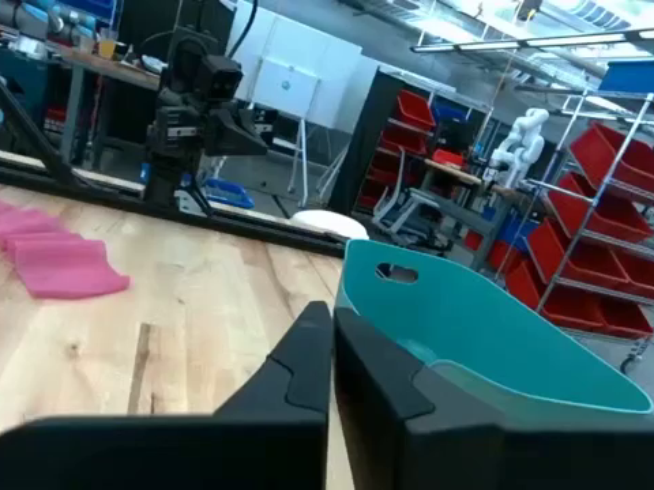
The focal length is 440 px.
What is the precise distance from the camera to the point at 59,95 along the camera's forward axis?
7.338 ft

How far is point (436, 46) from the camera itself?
496.0cm

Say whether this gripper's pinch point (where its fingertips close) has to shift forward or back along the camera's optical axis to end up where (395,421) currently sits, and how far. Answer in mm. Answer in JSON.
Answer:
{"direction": "back", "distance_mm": 48}

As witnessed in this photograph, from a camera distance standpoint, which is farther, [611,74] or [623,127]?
[623,127]

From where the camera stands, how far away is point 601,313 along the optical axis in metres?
3.11

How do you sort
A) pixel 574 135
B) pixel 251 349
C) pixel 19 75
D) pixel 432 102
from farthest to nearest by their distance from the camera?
pixel 432 102 > pixel 574 135 > pixel 19 75 > pixel 251 349

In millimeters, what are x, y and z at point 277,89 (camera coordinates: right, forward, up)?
(-518, 4487, 1592)

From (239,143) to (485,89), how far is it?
17.373 ft

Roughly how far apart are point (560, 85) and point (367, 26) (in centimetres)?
219.8

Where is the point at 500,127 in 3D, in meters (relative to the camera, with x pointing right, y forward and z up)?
(1.880, 4.991, 1.287)

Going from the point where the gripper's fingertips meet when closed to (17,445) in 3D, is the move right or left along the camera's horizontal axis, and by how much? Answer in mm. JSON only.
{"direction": "left", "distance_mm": 26}

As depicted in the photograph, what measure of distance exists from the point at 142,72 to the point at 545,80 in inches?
176.20

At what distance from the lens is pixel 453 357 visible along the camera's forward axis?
536mm

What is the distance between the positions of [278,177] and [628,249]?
3252 mm

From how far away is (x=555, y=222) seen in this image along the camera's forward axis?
117.84 inches

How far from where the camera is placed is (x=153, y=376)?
0.35 meters

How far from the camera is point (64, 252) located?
456 mm

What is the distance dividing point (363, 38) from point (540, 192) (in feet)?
8.99

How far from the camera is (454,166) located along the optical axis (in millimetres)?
4100

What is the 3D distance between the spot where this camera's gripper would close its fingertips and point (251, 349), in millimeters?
353

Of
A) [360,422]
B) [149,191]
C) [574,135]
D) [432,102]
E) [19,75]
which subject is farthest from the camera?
[432,102]

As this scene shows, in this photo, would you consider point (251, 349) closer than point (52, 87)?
Yes

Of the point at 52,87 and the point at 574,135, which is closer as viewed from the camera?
the point at 52,87

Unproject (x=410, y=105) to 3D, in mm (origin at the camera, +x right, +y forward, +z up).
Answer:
(819, 4477, 1387)

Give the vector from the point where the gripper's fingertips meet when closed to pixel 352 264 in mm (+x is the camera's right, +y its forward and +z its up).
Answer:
(26, 407, -4)

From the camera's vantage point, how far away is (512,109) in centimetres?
515.3

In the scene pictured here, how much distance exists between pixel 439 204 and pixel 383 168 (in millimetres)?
840
